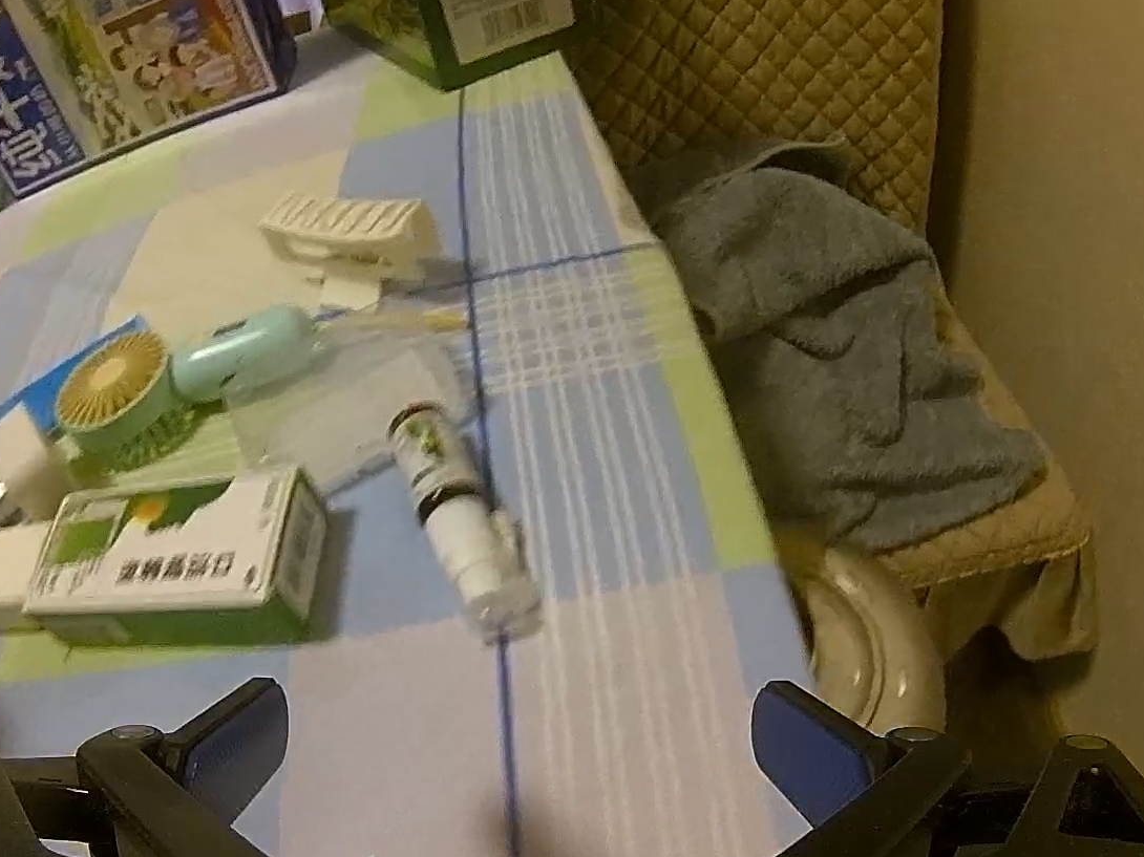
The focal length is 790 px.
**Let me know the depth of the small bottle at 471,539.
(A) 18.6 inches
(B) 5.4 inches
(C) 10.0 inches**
C

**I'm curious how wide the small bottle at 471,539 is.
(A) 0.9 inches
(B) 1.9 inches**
A

